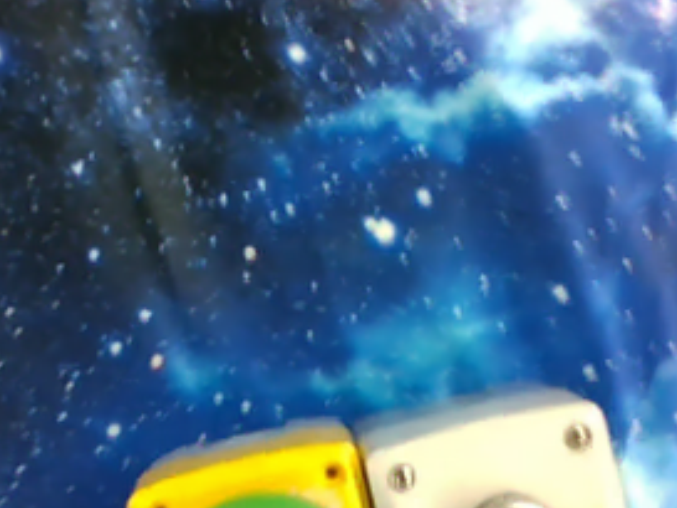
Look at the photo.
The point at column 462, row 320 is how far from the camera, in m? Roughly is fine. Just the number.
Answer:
0.39
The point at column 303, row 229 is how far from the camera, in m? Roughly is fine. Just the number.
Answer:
0.39
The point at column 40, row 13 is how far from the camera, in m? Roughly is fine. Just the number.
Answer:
0.38
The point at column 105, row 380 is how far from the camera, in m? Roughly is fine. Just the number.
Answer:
0.39
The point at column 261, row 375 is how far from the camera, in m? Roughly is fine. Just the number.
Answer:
0.39
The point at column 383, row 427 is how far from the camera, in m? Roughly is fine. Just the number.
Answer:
0.36
